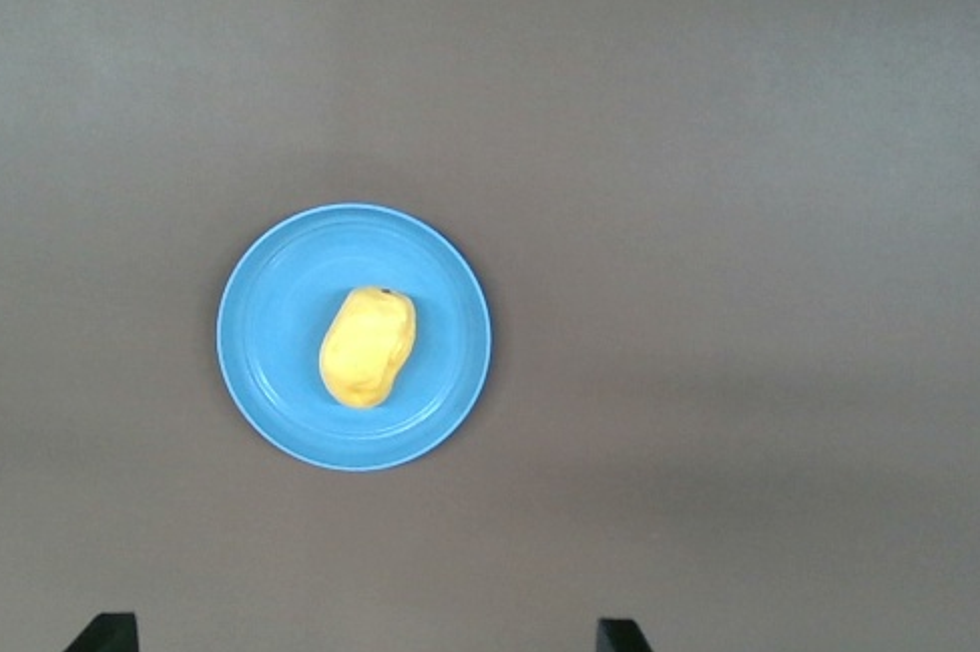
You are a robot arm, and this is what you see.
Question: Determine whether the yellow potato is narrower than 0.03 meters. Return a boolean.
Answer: False

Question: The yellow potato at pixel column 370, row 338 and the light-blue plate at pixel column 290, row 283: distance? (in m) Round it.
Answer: 0.08 meters

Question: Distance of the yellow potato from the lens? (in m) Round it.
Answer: 0.54 meters

